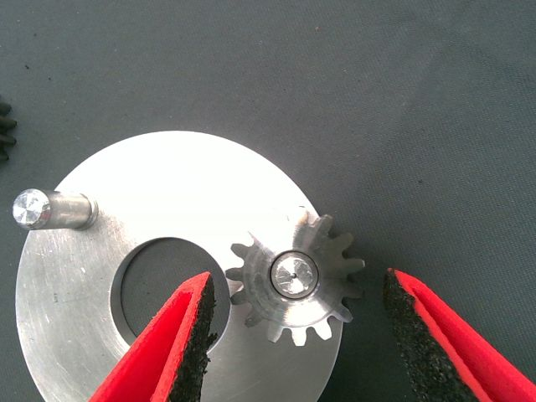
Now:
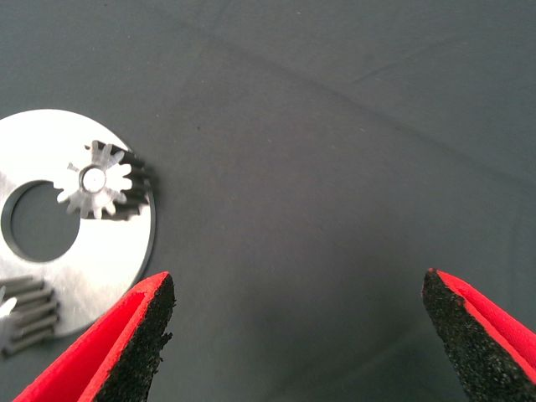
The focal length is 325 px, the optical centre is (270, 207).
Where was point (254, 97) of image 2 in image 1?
[516, 142]
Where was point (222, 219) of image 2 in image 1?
hidden
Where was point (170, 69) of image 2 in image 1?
[383, 84]
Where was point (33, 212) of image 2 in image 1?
[154, 282]
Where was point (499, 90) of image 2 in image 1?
out of view
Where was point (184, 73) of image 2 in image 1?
[406, 92]
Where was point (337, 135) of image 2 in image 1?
out of view
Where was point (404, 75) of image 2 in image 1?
out of view
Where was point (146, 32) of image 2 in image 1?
[347, 21]
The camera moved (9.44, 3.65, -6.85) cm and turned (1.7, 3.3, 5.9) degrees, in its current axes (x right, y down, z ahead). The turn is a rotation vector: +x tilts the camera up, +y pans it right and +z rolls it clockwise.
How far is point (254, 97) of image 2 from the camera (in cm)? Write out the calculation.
In image 1: (516, 142)
Lens distortion: small
Corrected for the turn = (516, 142) rotated by (-1.7, -3.3, -5.9) degrees = (479, 132)
Parallax in x = 479 - 254 = 225 px
Pixels from centre = 479 - 270 = 209 px
Depth = (focal length * move right - pixels from centre * move ahead) / parallax = (325 * 9.44 - 209 * (-6.85)) / 225 = (3068 - (-1431.65)) / 225 = 4499.65 / 225 = 20.0 cm
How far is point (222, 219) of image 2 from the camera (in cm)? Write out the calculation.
In image 1: hidden, so can't triangulate
Depth ≈ 19.3 cm
